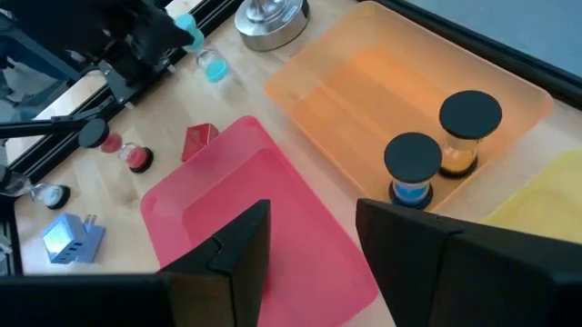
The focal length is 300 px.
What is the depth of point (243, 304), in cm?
6.9
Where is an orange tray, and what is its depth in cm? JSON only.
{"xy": [365, 85], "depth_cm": 41.6}
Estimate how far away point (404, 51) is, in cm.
41.5
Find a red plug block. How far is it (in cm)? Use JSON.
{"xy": [201, 133], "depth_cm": 44.5}
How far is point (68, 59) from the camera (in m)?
1.652
